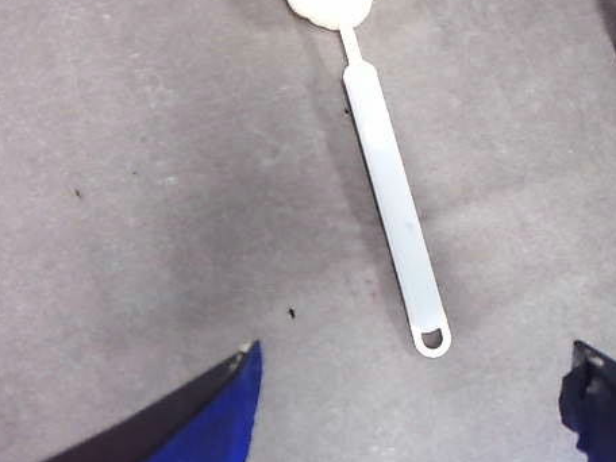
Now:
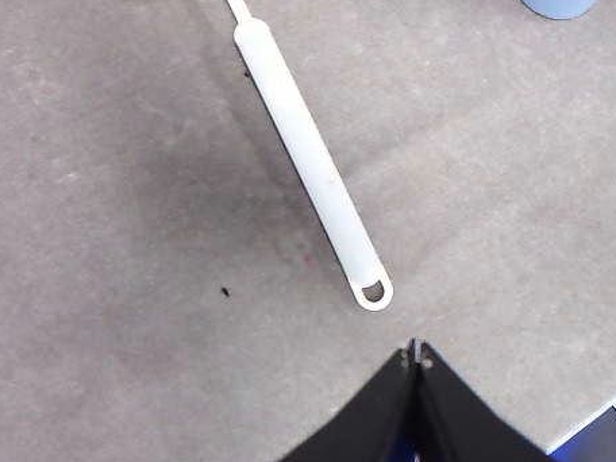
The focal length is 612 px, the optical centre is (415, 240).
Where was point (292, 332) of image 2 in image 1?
[348, 364]
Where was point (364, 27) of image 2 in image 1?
[462, 83]
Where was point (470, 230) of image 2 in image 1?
[535, 294]
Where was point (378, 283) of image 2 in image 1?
[438, 330]
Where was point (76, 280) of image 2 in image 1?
[157, 277]
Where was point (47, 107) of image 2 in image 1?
[161, 112]
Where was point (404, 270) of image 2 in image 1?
[464, 323]
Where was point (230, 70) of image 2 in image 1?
[331, 105]
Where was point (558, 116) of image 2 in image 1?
out of view
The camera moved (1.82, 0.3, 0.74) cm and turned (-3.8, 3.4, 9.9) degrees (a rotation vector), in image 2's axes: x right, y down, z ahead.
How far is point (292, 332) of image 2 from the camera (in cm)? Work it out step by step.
Match in image 1: (348, 364)
Lens distortion: small
With the camera's turn undone = (348, 364) rotated by (3.8, -3.4, -9.9) degrees = (331, 336)
Parallax in x = 331 - 292 = 39 px
Pixels from centre = 331 - 415 = -84 px
Depth = (focal length × move right - pixels from centre × move ahead) / parallax = (612 × 1.82 - (-84) × 0.74) / 39 = (1113.84 - (-62.16)) / 39 = 1176 / 39 = 30.2 cm
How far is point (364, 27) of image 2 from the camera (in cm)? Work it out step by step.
Match in image 1: (462, 83)
Lens distortion: small
With the camera's turn undone = (462, 83) rotated by (3.8, -3.4, -9.9) degrees = (395, 37)
Parallax in x = 395 - 364 = 31 px
Pixels from centre = 395 - 415 = -20 px
Depth = (focal length × move right - pixels from centre × move ahead) / parallax = (612 × 1.82 - (-20) × 0.74) / 31 = (1113.84 - (-14.8)) / 31 = 1128.64 / 31 = 36.4 cm
